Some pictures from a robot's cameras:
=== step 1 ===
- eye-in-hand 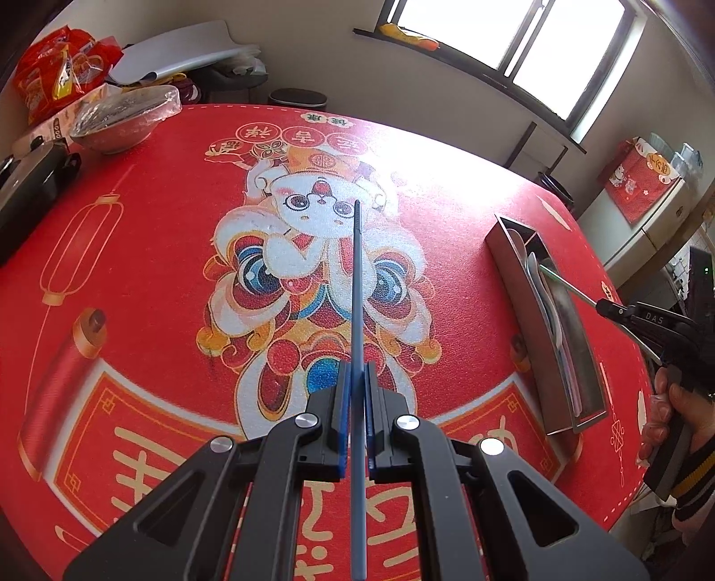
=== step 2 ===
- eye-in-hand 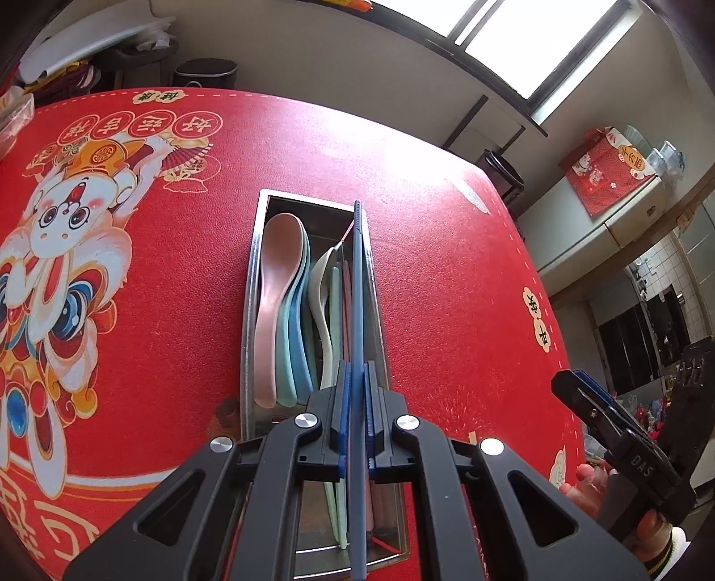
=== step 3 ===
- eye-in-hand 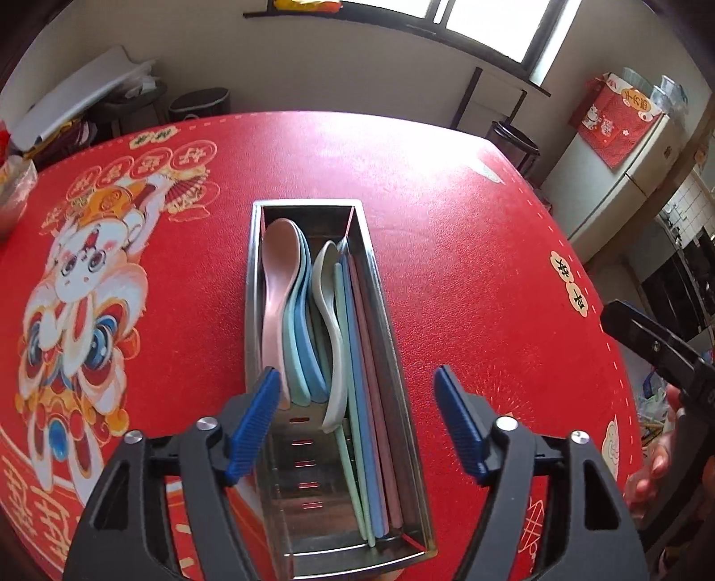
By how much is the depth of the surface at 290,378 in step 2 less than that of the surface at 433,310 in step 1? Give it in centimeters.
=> 8.0 centimetres
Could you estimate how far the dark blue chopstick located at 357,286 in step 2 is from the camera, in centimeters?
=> 15.3 centimetres
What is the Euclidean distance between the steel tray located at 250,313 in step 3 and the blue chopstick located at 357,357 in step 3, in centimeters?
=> 8.0 centimetres
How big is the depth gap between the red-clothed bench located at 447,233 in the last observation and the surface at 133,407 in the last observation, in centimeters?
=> 15.6 centimetres
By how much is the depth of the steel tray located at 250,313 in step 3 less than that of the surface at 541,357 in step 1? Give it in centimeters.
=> 6.6 centimetres
